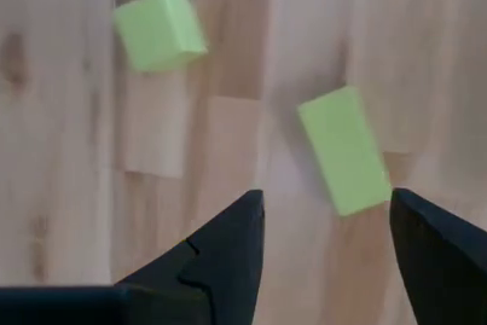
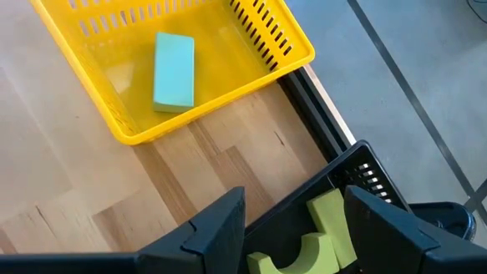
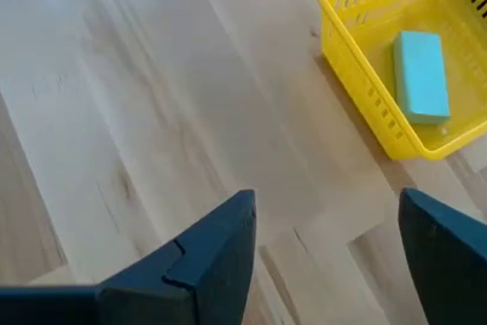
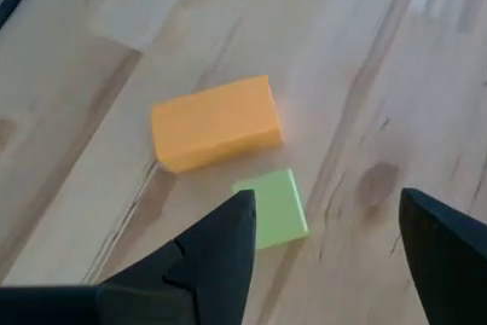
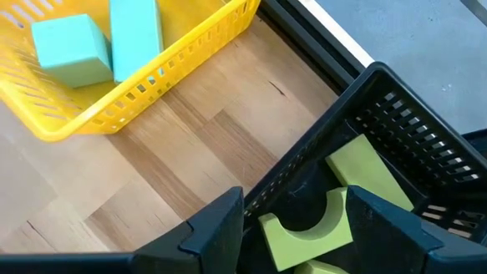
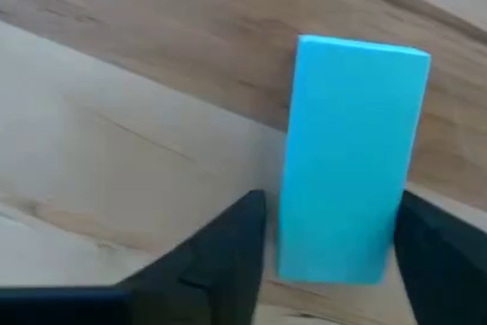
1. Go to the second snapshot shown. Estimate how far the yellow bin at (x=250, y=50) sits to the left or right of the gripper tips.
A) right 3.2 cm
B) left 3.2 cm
B)
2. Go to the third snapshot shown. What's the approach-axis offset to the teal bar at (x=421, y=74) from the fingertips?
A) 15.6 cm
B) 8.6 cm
A)
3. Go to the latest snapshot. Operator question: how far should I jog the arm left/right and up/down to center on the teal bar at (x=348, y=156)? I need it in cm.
Right 0.2 cm, then up 2.0 cm.
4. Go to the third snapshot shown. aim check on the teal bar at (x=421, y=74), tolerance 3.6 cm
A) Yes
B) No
B)
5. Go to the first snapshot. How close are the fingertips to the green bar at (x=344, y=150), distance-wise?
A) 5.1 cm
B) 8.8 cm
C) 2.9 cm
B)
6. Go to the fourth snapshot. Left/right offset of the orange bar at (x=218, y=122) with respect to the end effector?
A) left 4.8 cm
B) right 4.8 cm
A)
